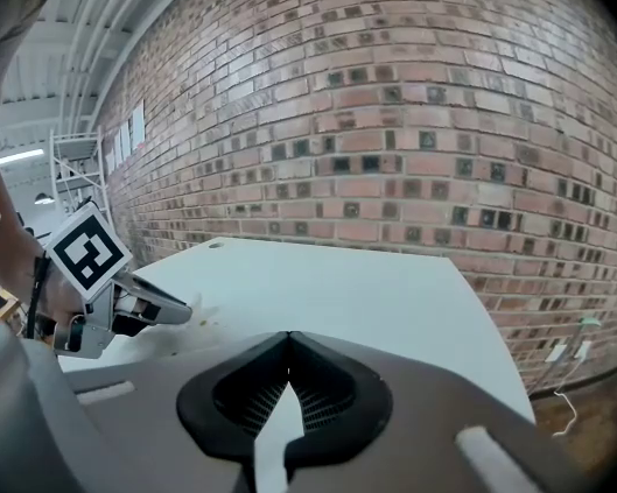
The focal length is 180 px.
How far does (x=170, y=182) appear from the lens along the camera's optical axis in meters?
0.72

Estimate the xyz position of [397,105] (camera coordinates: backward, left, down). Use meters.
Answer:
(-0.347, -0.226, -0.345)

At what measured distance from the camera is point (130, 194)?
96.1 cm

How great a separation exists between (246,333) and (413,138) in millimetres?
533

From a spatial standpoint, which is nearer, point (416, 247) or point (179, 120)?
point (416, 247)

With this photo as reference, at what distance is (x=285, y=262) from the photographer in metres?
0.43

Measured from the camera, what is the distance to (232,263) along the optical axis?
0.42m

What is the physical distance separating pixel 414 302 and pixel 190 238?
942 millimetres

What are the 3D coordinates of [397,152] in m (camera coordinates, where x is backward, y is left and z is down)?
(-0.388, -0.223, -0.232)

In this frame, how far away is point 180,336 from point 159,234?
109.5 centimetres

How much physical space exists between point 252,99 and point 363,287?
633mm

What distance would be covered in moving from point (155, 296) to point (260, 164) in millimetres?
488

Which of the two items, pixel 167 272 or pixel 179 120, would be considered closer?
pixel 167 272

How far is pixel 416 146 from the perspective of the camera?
0.37 meters

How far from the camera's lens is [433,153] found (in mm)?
357

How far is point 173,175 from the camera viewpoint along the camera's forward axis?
0.69 metres

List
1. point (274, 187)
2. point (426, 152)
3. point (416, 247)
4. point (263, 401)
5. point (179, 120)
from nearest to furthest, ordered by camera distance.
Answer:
point (263, 401), point (426, 152), point (416, 247), point (274, 187), point (179, 120)

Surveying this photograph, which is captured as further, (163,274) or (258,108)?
(258,108)

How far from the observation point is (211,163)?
0.59 meters

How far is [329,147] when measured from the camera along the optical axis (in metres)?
0.44

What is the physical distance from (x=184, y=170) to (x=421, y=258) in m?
0.96

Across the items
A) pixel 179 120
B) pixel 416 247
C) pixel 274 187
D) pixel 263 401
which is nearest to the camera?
pixel 263 401

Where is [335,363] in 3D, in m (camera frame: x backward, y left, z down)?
(-0.070, -0.013, 0.052)
